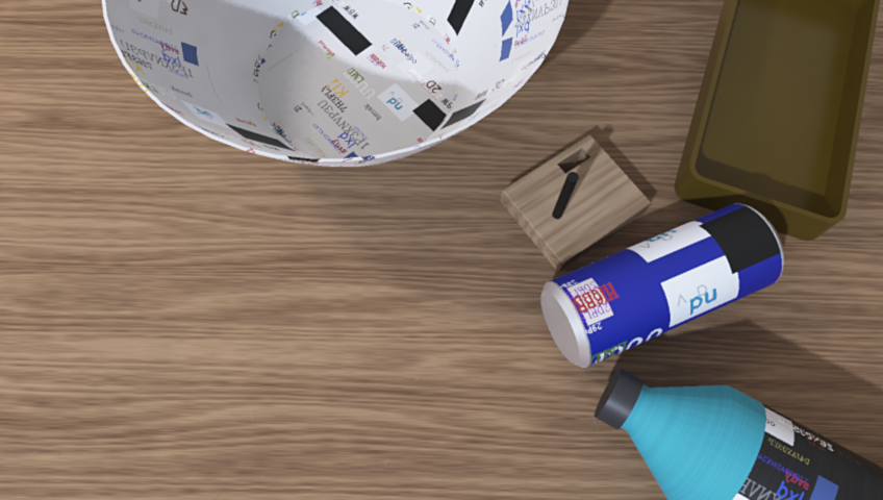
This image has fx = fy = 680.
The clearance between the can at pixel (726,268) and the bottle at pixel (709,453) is 1 cm.
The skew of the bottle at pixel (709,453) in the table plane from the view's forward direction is 63 degrees.
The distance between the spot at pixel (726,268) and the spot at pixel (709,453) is 11 cm.
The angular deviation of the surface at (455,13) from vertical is 29 degrees.
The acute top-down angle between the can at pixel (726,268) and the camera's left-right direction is 24 degrees.
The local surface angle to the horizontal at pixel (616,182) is 0 degrees.
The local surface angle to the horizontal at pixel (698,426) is 32 degrees.
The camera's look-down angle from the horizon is 68 degrees.
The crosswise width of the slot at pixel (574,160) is 1 cm.
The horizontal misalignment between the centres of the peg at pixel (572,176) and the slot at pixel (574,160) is 4 cm.
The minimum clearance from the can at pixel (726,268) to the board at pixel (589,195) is 1 cm.
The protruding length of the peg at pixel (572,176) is 5 cm.
